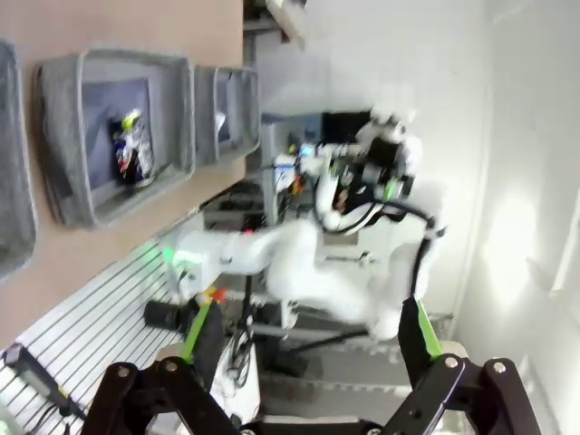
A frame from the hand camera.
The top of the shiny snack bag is 6.0 centimetres above the table.
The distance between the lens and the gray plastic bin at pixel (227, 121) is 88.1 centimetres.
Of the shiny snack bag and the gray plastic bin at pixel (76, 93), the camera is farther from the shiny snack bag.
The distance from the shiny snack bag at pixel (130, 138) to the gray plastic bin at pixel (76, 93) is 17.3 centimetres.
